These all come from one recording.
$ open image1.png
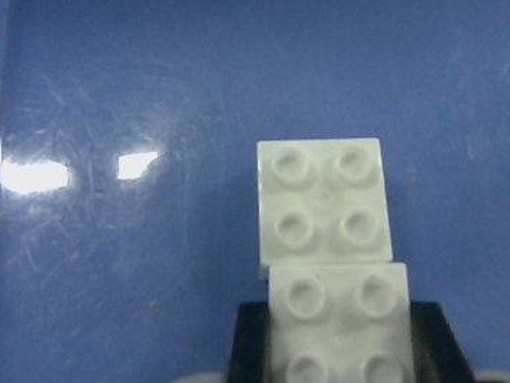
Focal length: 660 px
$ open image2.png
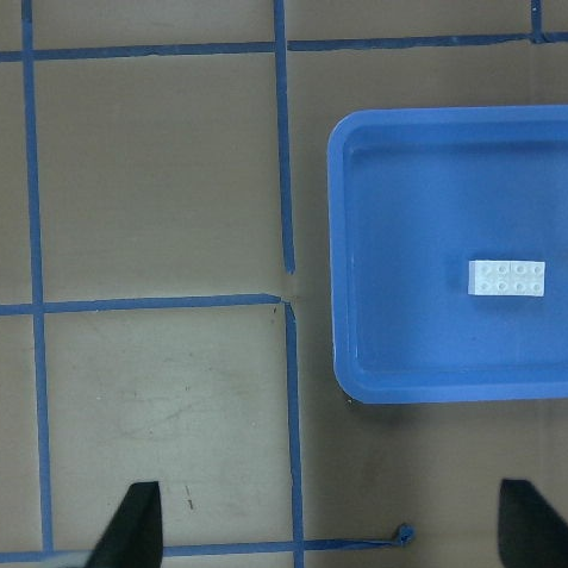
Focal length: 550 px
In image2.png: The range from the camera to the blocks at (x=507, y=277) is 0.512 m.
